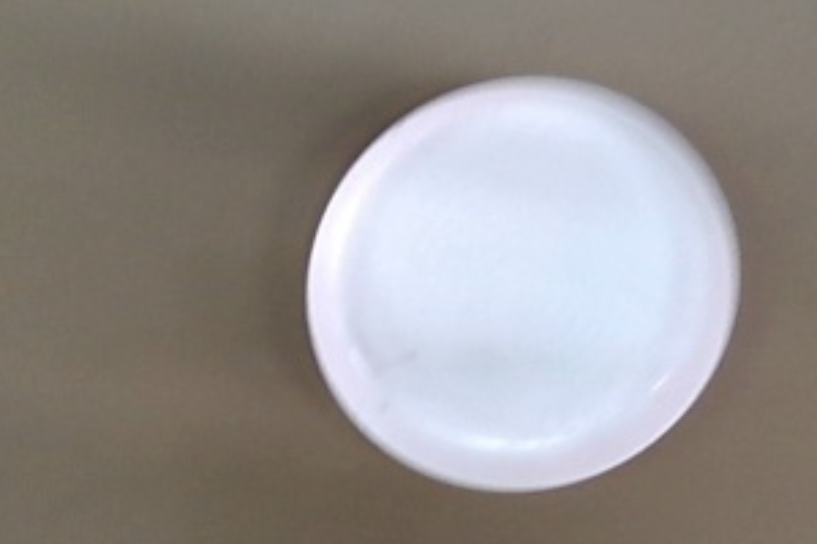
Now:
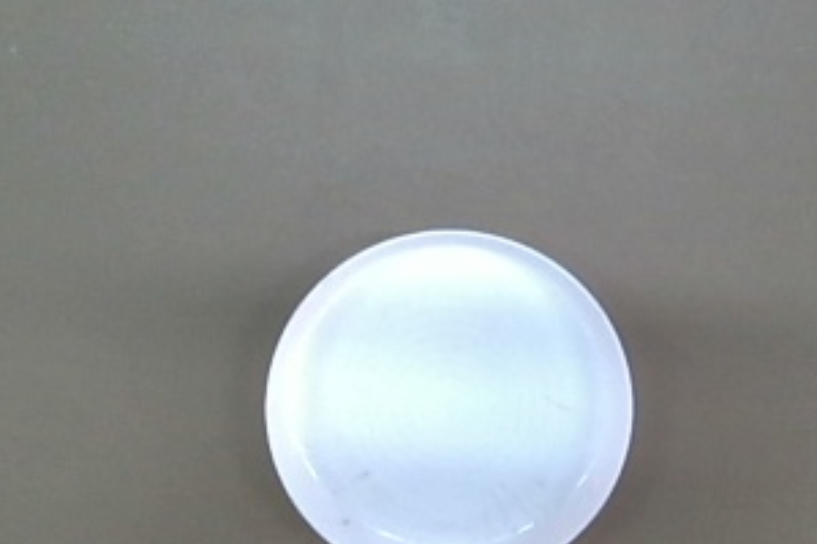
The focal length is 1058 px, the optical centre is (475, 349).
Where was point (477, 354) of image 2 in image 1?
[560, 232]
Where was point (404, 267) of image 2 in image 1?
[489, 120]
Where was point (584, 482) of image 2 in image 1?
[658, 389]
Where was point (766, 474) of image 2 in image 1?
out of view
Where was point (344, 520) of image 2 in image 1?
[382, 405]
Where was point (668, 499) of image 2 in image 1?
[745, 413]
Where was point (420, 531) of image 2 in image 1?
[466, 423]
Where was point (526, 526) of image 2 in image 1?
[586, 428]
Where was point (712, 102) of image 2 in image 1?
out of view
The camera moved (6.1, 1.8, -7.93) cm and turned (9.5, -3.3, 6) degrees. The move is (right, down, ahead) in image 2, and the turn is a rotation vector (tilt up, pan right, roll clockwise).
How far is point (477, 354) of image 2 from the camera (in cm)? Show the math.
In image 1: (560, 232)
Lens distortion: small
Corrected for the turn = (560, 232) rotated by (-9.5, 3.3, -6) degrees = (618, 396)
Parallax in x = 618 - 477 = 141 px
Pixels from centre = 618 - 475 = 143 px
Depth = (focal length × move right - pixels from centre × move ahead) / parallax = (1058 × 6.1 - 143 × (-7.93)) / 141 = (6453.8 - (-1133.99)) / 141 = 7587.79 / 141 = 53.8 cm
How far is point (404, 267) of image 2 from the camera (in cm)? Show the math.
In image 1: (489, 120)
Lens distortion: small
Corrected for the turn = (489, 120) rotated by (-9.5, 3.3, -6) degrees = (535, 295)
Parallax in x = 535 - 404 = 131 px
Pixels from centre = 535 - 475 = 60 px
Depth = (focal length × move right - pixels from centre × move ahead) / parallax = (1058 × 6.1 - 60 × (-7.93)) / 131 = (6453.8 - (-475.8)) / 131 = 6929.6 / 131 = 52.9 cm
